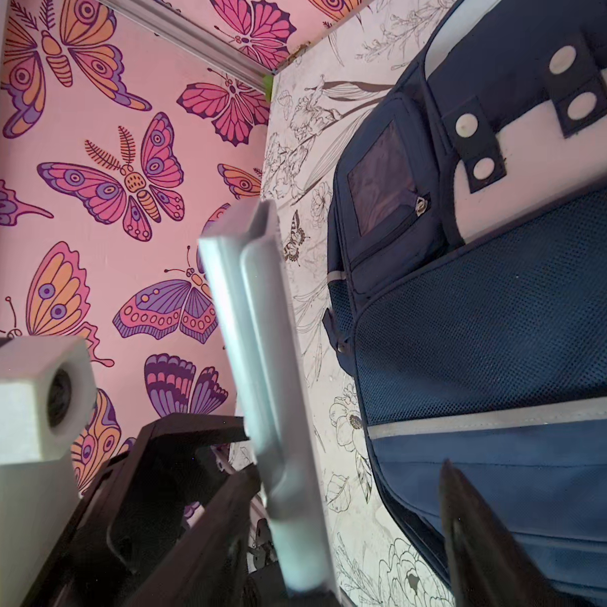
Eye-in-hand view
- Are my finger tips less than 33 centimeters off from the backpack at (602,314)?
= Yes.
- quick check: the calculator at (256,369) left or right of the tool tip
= left
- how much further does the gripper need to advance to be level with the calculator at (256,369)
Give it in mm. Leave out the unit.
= 7
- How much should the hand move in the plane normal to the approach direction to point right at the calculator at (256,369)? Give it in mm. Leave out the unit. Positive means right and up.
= (-23, 34)
